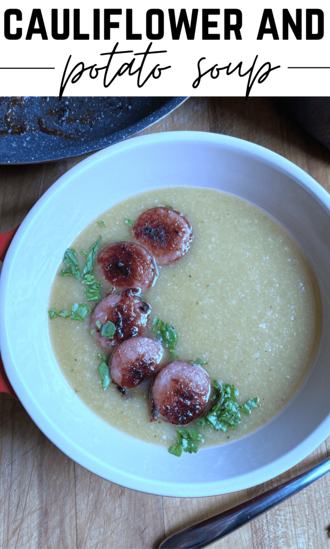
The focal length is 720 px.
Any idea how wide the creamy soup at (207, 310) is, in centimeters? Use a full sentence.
The creamy soup at (207, 310) measures 12.7 centimeters across.
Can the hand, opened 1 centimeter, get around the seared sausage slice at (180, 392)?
No.
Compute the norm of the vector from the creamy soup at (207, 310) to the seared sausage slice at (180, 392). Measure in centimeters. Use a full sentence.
Going straight from the creamy soup at (207, 310) to the seared sausage slice at (180, 392) covers 4.1 centimeters.
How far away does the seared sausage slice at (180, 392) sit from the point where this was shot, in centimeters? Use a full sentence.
The distance between the lens and the seared sausage slice at (180, 392) is 32.4 centimeters.
